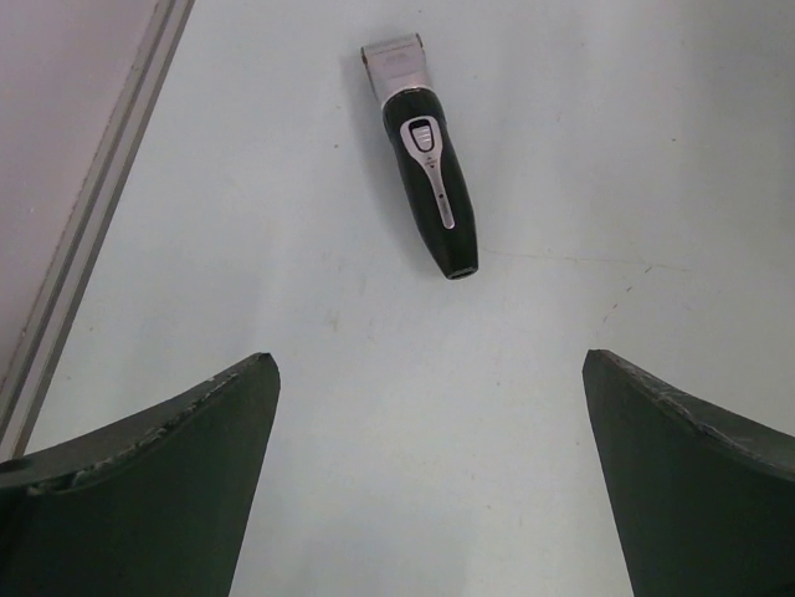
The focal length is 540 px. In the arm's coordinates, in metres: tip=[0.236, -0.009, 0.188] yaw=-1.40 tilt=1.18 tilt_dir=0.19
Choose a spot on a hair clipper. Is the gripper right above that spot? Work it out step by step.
Hair clipper: pixel (431, 187)
Spot straight below the gripper: (444, 422)
Error right in the picture ≈ -0.006 m
Error up in the picture ≈ 0.138 m
Picture right, in the arm's axes = (cos(yaw), sin(yaw)) = (cos(-1.40), sin(-1.40)) = (0.170, -0.985)
Picture up, in the arm's axes = (-sin(yaw), cos(yaw)) = (0.985, 0.170)
Move = error right × picture right + error up × picture up = -0.006 × (0.170, -0.985) + 0.138 × (0.985, 0.170) = (0.135, 0.029) m
Goal = tip + move = (0.236, -0.009) + (0.135, 0.029) = (0.371, 0.020) m
Distance to move = √(0.135² + 0.029²) = 0.138 m
Lined up (within 0.02 m)? 0.138 ≥ 0.02, so no
